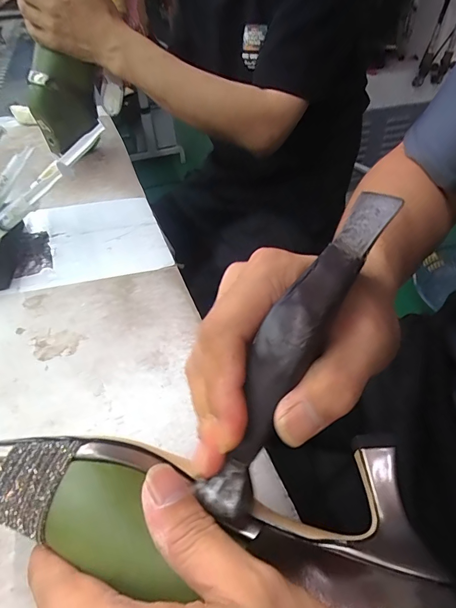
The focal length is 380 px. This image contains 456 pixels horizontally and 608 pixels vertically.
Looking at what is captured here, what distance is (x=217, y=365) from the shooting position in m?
0.158

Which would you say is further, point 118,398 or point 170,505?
point 118,398

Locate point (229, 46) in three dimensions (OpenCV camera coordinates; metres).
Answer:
(0.002, -0.453, 0.675)

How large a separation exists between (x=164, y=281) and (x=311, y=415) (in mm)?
267

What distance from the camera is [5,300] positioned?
0.373 meters

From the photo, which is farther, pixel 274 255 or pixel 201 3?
pixel 201 3

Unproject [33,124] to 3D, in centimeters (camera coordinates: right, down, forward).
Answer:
(-38.8, -35.8, 76.7)

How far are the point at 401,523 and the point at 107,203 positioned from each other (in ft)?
1.574

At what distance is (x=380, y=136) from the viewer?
142.1cm

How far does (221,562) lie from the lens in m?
0.135

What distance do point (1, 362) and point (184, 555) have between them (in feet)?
0.805

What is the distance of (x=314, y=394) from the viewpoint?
0.151 m

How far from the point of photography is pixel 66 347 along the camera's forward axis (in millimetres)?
326

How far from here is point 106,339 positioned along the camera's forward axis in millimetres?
331

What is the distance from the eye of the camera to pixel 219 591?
0.419 ft

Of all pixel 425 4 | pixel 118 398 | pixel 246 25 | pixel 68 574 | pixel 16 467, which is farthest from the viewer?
pixel 425 4

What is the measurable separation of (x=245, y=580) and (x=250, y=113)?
572mm

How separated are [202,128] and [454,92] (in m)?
0.348

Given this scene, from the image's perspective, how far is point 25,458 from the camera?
0.172m

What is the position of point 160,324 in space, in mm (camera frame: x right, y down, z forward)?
(-61, 19, 343)

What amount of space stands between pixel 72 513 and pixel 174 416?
11.6cm

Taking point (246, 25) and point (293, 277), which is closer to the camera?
point (293, 277)

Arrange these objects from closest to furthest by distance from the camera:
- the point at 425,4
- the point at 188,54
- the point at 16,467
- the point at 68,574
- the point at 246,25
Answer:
1. the point at 68,574
2. the point at 16,467
3. the point at 246,25
4. the point at 188,54
5. the point at 425,4
